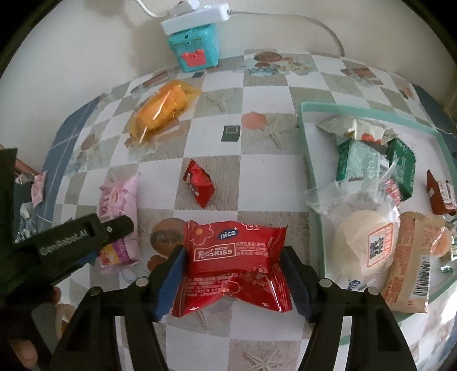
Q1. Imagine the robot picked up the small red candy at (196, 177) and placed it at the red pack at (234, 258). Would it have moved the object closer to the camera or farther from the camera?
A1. closer

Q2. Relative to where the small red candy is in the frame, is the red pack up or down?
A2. down

